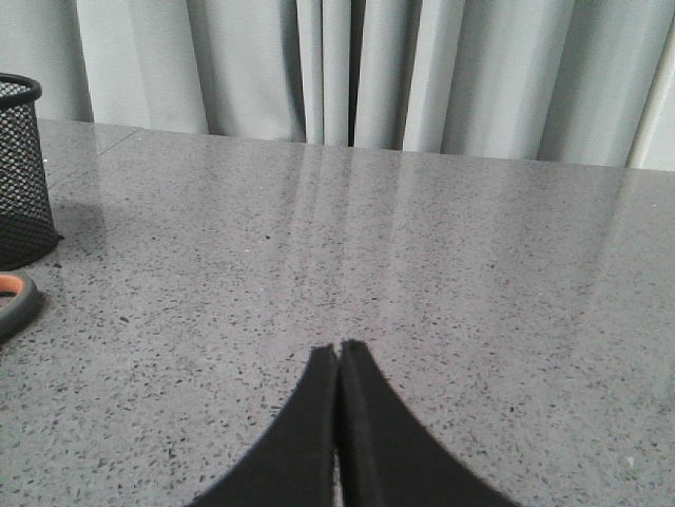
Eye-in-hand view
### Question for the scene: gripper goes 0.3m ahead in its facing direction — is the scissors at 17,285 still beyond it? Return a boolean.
False

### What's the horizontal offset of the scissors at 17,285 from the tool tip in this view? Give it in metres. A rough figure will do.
0.16 to the left

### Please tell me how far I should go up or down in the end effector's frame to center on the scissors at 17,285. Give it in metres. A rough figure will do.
0.04 down

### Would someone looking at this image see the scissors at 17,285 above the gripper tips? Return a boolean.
True

